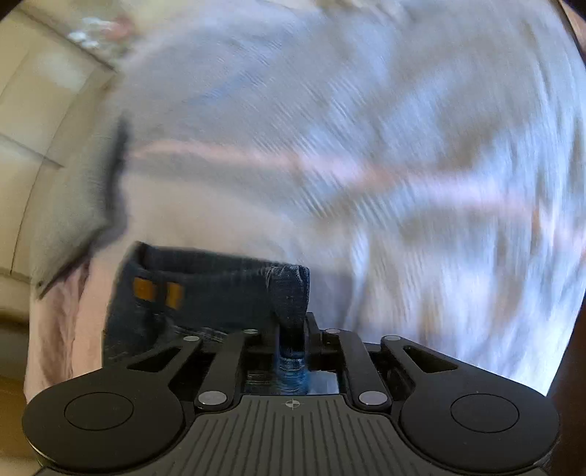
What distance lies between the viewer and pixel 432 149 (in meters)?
0.168

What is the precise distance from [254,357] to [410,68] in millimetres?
260

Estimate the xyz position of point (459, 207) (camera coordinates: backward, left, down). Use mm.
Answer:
(-147, -109, -32)

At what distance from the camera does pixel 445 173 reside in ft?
0.518

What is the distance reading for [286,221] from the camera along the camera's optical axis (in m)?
0.233

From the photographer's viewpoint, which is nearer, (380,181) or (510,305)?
(510,305)

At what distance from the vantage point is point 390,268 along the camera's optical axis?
16.5 cm

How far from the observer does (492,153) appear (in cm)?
13.5

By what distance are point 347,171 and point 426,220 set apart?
0.272 feet

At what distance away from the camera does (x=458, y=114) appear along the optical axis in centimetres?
15.4

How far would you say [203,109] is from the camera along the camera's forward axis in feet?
1.240

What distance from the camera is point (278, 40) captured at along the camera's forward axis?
32.9 cm

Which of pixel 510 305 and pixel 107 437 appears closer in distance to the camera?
pixel 107 437

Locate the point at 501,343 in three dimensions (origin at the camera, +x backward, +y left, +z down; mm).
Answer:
(-116, -123, 50)

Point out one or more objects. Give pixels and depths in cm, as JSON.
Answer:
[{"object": "jeans", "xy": [289, 293], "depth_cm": 13.9}]

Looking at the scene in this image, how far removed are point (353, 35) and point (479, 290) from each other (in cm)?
29.6

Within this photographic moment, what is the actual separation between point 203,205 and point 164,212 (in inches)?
3.94

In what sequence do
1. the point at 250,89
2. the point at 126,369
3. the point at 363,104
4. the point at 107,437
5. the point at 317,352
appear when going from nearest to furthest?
the point at 107,437
the point at 126,369
the point at 317,352
the point at 363,104
the point at 250,89
